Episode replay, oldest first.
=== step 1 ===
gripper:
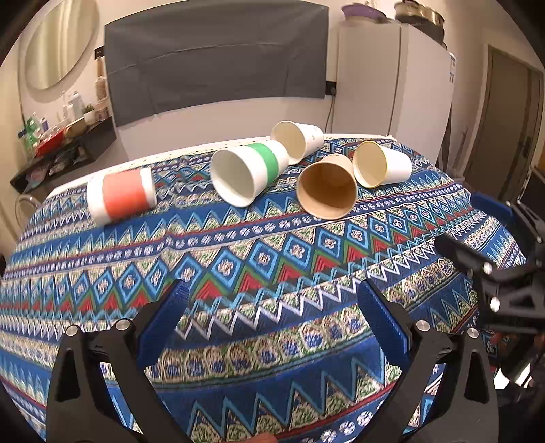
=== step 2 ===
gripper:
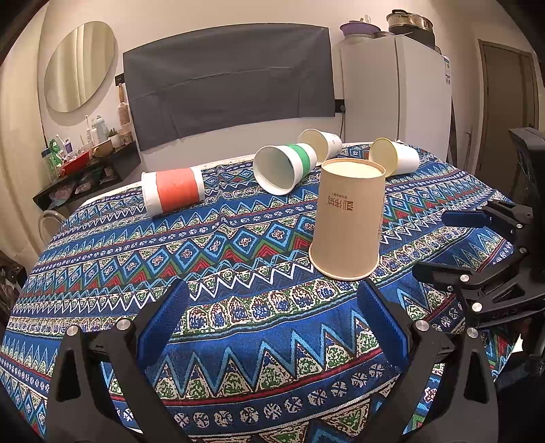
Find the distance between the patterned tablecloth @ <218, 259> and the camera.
about 19.9 centimetres
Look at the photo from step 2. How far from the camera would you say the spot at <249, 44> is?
about 81.5 centimetres
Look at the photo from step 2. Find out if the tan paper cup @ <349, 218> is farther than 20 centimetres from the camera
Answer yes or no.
no
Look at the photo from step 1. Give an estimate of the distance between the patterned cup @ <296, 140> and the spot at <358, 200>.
about 13.9 centimetres
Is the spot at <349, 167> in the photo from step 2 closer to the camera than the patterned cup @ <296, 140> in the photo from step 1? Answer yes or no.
yes
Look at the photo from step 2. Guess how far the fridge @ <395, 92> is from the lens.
about 69.8 centimetres
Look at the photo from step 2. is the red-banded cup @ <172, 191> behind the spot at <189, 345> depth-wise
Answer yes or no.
yes
